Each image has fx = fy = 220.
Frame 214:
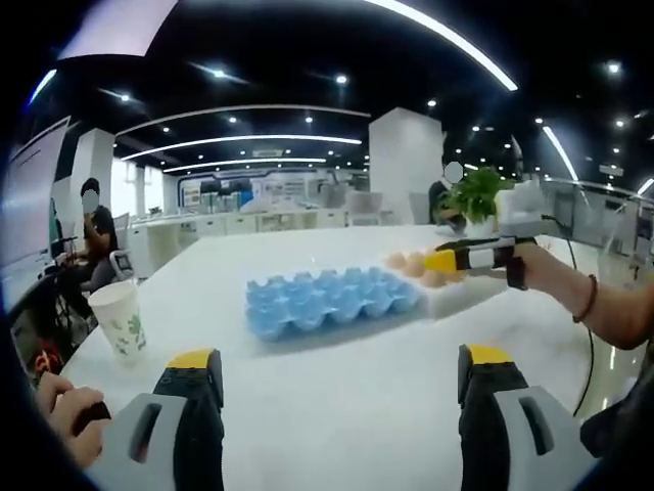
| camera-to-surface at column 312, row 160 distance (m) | 5.33 |
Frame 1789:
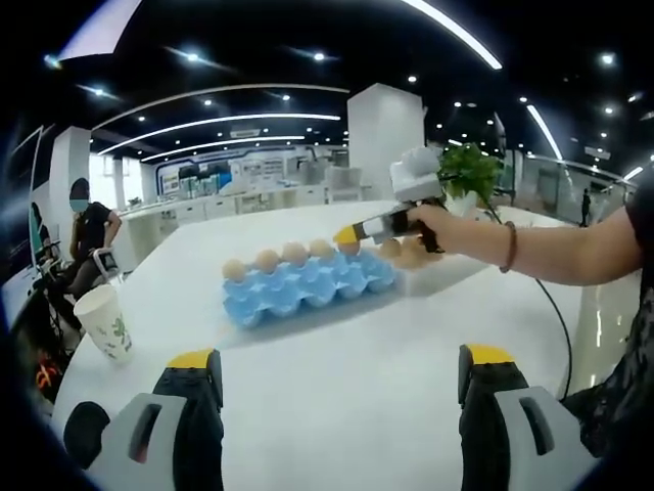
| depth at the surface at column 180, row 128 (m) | 3.82 |
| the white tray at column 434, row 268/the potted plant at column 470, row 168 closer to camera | white tray |
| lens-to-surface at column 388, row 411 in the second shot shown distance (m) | 0.13 |
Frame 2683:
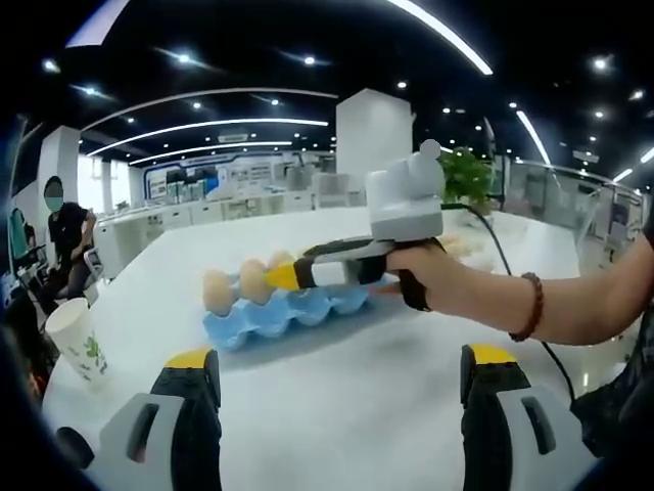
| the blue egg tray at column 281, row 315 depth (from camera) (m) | 0.22 |
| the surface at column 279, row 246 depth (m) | 0.55 |
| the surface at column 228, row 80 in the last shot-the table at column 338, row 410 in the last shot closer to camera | table at column 338, row 410 in the last shot |
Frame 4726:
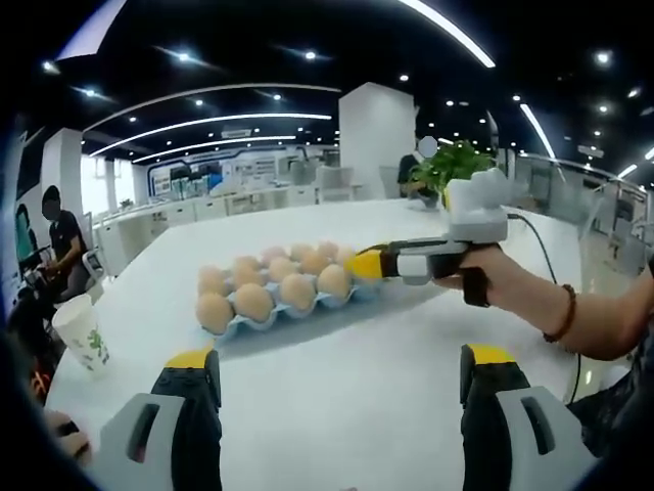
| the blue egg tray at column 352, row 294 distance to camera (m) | 0.27 |
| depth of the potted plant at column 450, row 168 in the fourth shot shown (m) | 0.73 |
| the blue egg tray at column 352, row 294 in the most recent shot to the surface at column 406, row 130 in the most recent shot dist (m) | 3.96 |
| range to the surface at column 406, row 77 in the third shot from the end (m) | 2.74 |
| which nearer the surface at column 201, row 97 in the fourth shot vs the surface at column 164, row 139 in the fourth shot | surface at column 201, row 97 in the fourth shot |
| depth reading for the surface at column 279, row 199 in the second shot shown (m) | 2.90 |
